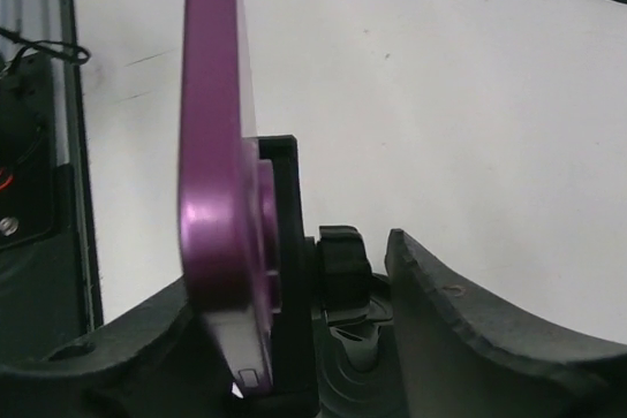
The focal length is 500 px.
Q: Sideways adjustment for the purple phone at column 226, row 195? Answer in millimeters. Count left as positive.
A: 11
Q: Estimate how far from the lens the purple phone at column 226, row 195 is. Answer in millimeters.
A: 66
